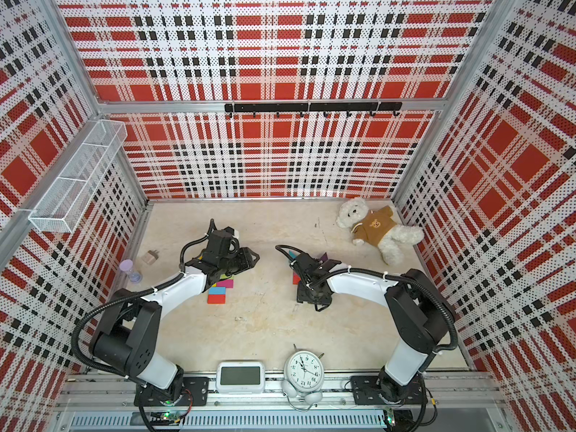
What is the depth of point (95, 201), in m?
0.927
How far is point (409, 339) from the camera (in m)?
0.495
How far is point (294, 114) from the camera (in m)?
0.962
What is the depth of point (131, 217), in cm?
119.6
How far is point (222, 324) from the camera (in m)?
0.875
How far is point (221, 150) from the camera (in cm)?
109.0
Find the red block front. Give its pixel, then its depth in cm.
(211, 299), 91.5 cm
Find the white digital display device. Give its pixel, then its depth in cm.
(249, 377), 72.9 cm
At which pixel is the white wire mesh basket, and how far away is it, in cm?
(61, 206), 70.2 cm
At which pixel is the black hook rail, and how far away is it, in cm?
(230, 109), 89.9 cm
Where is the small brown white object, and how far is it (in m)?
(150, 257), 1.015 m
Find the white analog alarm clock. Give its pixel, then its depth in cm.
(304, 369), 74.6 cm
